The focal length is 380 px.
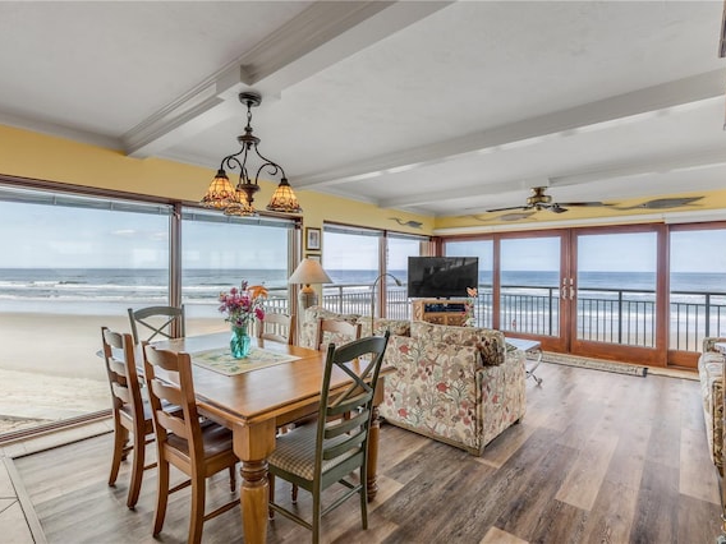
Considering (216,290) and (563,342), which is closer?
(216,290)

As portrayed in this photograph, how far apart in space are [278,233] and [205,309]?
1305mm

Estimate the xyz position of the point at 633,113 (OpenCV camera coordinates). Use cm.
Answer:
(166, -98, 233)

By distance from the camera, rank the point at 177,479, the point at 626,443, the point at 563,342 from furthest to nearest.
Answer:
the point at 563,342 → the point at 626,443 → the point at 177,479

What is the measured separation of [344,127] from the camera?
3.03 meters

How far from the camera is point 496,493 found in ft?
7.56

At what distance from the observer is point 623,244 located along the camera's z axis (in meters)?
5.67

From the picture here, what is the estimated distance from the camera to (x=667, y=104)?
2.22 m

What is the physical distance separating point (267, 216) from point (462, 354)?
288cm

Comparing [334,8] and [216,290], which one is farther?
[216,290]

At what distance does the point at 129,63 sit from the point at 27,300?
2.75 meters

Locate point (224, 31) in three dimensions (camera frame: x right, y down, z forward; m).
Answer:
(-0.65, -1.14, 1.79)

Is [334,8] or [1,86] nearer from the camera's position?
[334,8]

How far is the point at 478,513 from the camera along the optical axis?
211 centimetres

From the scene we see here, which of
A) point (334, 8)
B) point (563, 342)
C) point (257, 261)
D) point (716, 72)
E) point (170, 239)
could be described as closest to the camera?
point (334, 8)

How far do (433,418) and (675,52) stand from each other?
268cm

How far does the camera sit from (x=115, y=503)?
2.16 metres

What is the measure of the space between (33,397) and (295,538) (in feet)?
10.2

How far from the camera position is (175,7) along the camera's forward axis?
1623 mm

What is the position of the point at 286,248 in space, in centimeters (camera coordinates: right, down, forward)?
(-100, -31, 497)

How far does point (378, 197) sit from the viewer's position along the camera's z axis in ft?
19.7

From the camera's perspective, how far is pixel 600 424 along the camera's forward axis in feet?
10.8

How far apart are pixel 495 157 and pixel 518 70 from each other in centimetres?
175
